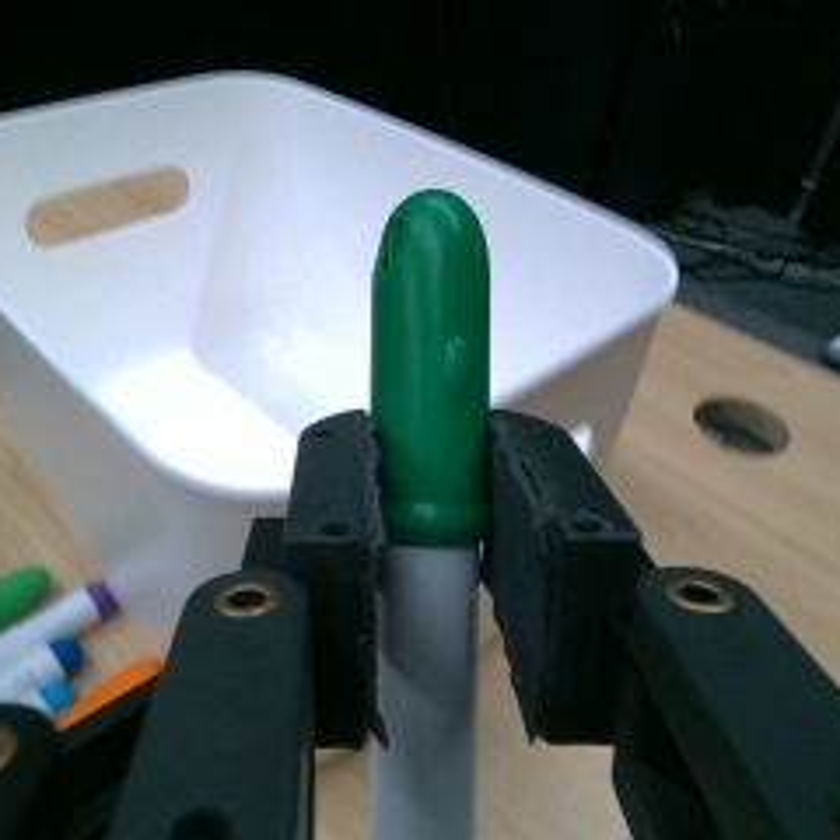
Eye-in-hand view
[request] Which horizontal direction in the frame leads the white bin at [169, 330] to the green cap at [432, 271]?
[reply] Right.
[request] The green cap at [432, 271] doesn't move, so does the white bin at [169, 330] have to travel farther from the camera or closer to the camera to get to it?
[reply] Closer.
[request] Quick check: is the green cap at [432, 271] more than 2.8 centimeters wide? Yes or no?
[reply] No.
